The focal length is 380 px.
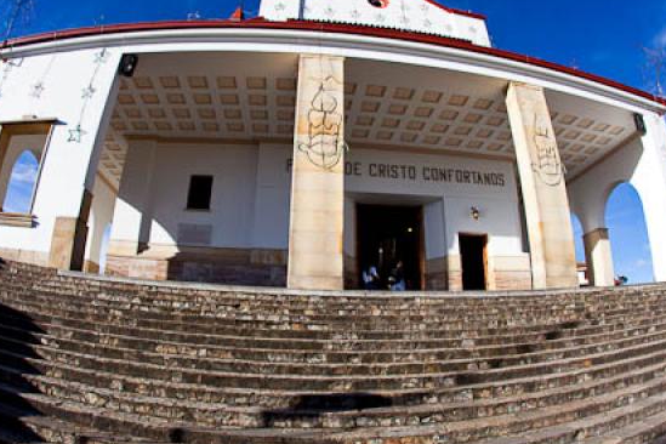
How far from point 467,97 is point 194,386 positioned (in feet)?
37.5

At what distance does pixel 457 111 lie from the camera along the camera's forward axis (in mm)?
12597

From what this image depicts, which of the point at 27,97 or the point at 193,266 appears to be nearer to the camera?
the point at 27,97

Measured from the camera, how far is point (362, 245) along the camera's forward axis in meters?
14.8

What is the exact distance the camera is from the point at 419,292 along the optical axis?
660 centimetres

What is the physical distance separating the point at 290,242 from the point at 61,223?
5.42 metres

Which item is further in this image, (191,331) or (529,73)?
(529,73)

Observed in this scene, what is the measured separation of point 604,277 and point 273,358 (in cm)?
1580

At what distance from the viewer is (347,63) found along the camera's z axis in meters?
10.6

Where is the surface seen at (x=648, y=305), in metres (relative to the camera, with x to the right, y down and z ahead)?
(5.69, 1.49, 6.92)

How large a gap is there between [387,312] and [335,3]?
522 inches

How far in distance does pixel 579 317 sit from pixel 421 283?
8622 millimetres

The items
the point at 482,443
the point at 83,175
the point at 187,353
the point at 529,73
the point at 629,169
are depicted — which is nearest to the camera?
the point at 482,443

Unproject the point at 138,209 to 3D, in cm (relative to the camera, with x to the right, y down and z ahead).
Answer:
(-679, -47, 1332)

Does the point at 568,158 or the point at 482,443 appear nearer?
the point at 482,443

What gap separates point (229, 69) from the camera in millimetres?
10819

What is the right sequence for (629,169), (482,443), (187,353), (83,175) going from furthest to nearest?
(629,169) → (83,175) → (187,353) → (482,443)

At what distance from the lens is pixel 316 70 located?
32.5ft

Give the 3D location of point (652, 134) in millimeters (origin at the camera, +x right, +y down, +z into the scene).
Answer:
(10564, -2933, 12609)

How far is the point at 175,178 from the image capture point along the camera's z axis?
46.1 feet

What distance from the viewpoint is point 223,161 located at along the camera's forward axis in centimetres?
1424

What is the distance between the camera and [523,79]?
1113 centimetres

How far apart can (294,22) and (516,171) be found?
10.6m
